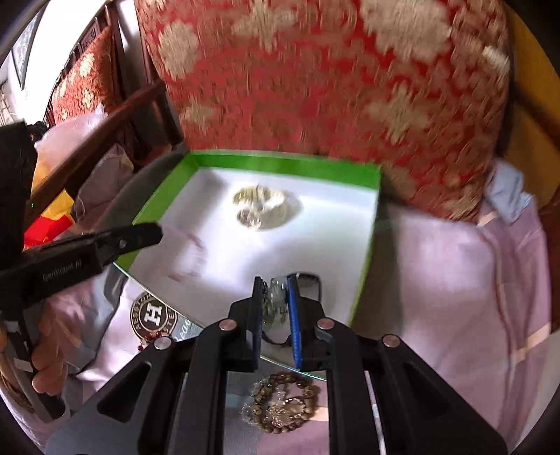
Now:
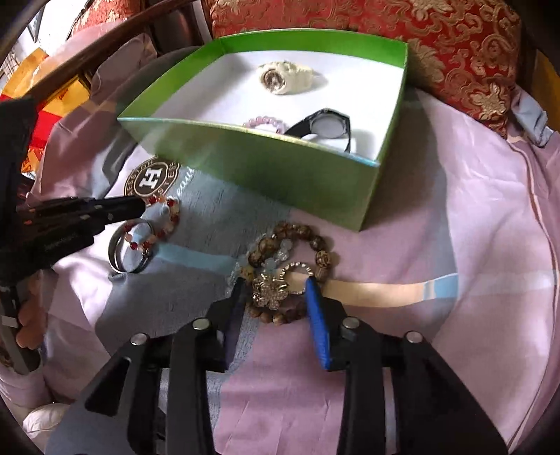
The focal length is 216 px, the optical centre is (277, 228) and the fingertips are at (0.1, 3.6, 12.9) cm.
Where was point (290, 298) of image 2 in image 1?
[289, 419]
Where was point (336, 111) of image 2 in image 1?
[307, 273]
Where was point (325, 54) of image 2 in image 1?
[297, 177]
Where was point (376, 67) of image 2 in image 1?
[348, 192]
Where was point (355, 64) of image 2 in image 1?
[327, 189]
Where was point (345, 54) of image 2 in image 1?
[317, 177]
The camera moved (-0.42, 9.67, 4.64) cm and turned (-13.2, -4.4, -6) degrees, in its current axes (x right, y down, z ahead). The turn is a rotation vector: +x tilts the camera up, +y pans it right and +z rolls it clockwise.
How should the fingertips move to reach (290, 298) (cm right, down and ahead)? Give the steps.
In image 1: (289, 419)
Lens distortion: too large to triangulate
Depth by eye ≈ 13.1 cm
Right of the camera ≈ 0.8 cm
Down from the camera ≈ 4.5 cm
Offset = (right, down, depth) - fingertips = (0.8, 4.5, 13.1) - (0.1, 3.6, 12.9) = (0.7, 0.9, 0.2) cm
Between the fingers? yes
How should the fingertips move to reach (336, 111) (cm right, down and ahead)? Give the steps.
In image 1: (307, 273)
Lens distortion: too large to triangulate
Depth by eye ≈ 15.2 cm
Right of the camera ≈ 4.8 cm
Down from the camera ≈ -9.5 cm
Offset = (right, down, depth) - fingertips = (4.8, -9.5, 15.2) - (0.1, 3.6, 12.9) = (4.7, -13.1, 2.3) cm
Between the fingers? no
